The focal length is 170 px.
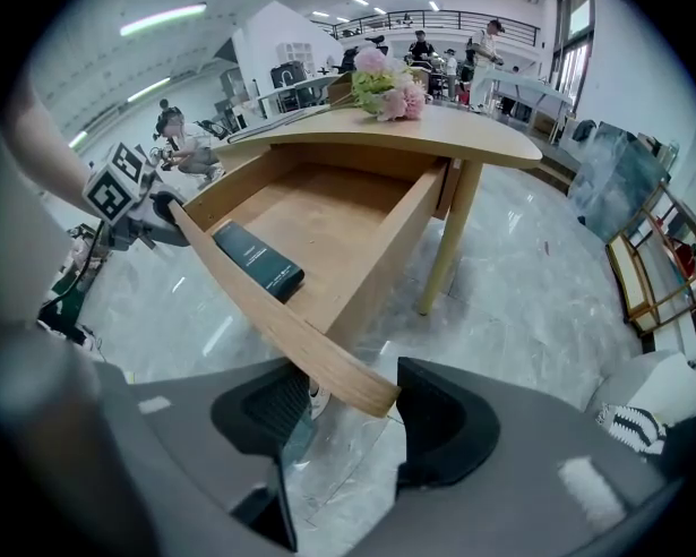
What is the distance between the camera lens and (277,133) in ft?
0.807

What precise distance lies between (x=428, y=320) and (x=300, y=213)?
44.4cm

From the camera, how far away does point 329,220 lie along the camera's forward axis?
21.8cm

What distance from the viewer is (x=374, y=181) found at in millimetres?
249

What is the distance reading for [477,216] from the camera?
2.207 ft

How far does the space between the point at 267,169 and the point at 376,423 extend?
2.091ft

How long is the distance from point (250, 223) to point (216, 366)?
0.528 metres

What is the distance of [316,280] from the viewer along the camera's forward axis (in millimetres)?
149

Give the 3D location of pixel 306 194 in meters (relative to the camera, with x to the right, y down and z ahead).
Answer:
(-0.074, -0.148, 0.278)

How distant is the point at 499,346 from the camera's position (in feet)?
1.272

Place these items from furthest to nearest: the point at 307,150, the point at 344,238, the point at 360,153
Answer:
the point at 307,150
the point at 360,153
the point at 344,238

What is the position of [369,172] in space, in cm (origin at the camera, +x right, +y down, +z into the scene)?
(3.9, -19.6, 28.3)

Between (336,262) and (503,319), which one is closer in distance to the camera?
(336,262)

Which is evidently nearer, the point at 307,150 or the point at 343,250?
the point at 343,250

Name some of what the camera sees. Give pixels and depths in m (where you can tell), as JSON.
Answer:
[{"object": "table leg", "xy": [448, 249], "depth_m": 0.303}, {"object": "book", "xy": [257, 259]}]

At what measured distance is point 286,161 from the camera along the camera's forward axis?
1.063 feet

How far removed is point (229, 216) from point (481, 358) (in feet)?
2.319

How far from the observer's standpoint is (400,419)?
0.345m
